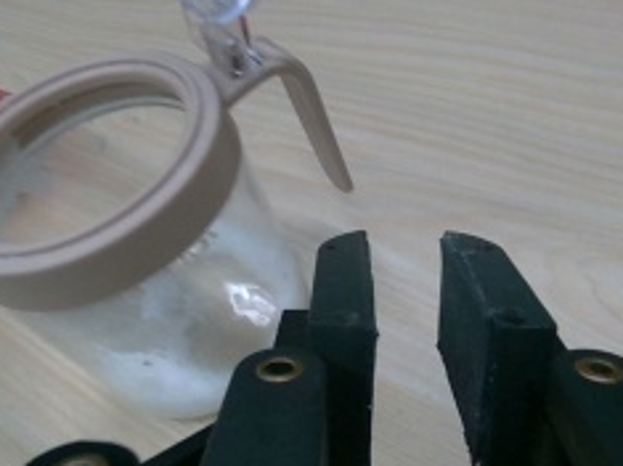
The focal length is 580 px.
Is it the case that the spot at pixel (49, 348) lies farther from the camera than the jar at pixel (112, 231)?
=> Yes
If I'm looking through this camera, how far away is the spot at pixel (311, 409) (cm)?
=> About 6.4 cm
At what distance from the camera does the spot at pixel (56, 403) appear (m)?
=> About 0.216 m
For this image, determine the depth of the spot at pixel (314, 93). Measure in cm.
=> About 17.8 cm
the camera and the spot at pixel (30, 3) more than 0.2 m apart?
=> Yes
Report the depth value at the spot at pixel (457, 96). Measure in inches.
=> About 10.4 in
